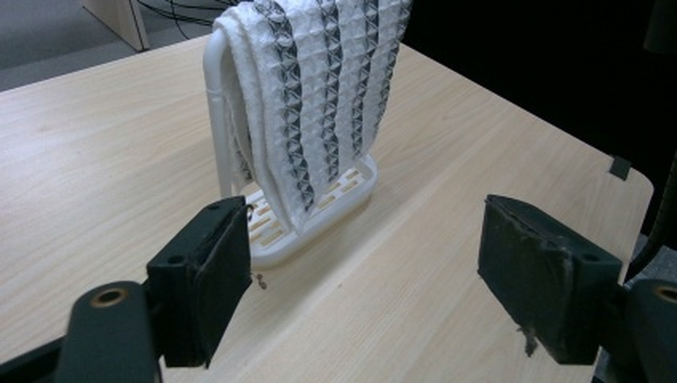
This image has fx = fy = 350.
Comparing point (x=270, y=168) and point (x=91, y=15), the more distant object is point (x=91, y=15).
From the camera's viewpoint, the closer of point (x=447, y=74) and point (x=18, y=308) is point (x=18, y=308).
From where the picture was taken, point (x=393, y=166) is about 389mm away.
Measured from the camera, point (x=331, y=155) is 239mm away.
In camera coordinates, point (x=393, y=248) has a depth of 318mm.
